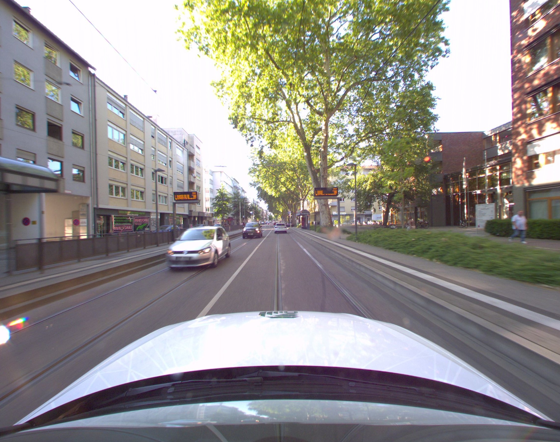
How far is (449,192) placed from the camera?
114 ft

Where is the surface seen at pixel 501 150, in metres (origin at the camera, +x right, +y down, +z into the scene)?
(29.29, -9.22, 32.31)

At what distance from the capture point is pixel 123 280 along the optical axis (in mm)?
6555

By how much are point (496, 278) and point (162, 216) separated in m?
36.3

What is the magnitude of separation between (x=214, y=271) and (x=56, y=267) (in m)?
4.96

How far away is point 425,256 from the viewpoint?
295 inches

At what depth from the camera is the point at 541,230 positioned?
13275 millimetres

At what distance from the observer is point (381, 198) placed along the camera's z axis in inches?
1544

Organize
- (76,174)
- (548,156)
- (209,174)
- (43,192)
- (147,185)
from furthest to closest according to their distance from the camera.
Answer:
(209,174) > (147,185) > (76,174) > (548,156) > (43,192)

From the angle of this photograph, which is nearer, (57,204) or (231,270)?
(231,270)

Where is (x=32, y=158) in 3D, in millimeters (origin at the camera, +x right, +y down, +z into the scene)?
(-16633, -4139, 15717)

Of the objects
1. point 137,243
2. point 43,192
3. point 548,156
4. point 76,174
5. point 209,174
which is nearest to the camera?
point 43,192

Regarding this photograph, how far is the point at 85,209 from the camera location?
20251 millimetres

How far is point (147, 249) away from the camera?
1235 cm

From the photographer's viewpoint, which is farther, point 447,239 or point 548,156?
point 548,156

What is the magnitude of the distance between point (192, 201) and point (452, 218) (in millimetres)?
34147

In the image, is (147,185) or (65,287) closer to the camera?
(65,287)

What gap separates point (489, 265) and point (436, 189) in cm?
3226

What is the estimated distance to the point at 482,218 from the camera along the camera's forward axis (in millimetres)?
18263

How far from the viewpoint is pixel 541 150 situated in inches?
589

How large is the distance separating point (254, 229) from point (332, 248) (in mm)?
14197

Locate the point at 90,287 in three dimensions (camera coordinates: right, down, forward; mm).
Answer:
(-4621, 1594, 5724)

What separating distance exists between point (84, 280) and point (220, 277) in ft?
10.8
